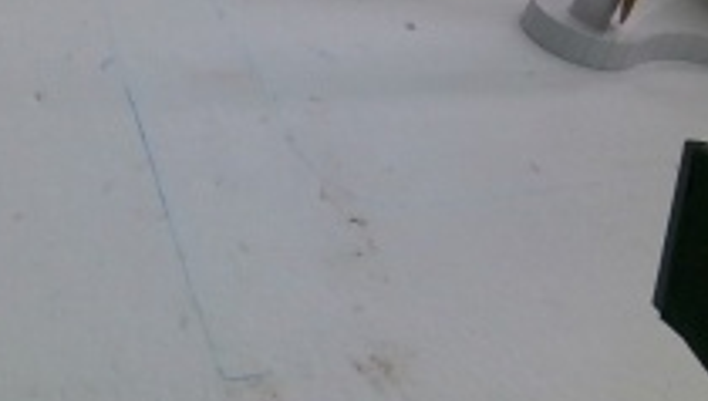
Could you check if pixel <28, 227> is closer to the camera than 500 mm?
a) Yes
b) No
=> a
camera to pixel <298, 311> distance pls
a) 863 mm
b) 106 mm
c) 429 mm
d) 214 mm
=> d
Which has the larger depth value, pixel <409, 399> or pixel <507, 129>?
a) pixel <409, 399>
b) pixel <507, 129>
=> b
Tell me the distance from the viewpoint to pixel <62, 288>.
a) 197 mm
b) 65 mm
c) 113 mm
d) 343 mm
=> a
